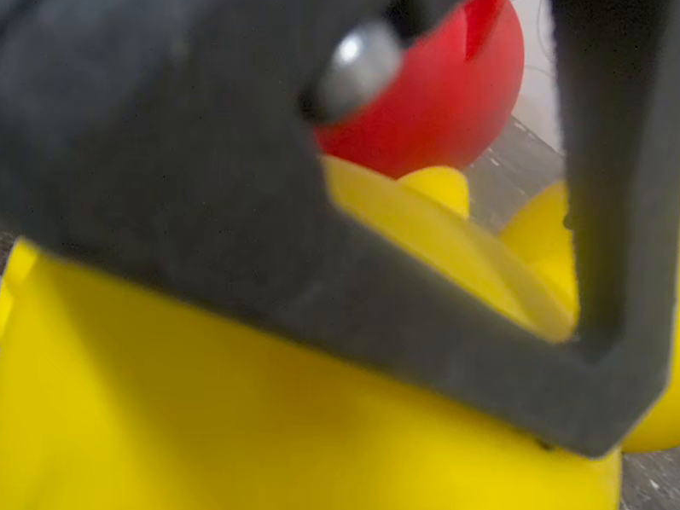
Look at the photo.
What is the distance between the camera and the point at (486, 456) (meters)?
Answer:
about 0.068 meters
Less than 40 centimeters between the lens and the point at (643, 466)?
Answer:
yep
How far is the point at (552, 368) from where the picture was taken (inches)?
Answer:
about 2.6 inches
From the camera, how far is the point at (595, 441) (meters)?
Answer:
about 0.076 meters
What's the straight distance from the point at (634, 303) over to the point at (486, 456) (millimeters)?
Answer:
about 23 millimeters
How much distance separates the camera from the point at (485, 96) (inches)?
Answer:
about 10.9 inches
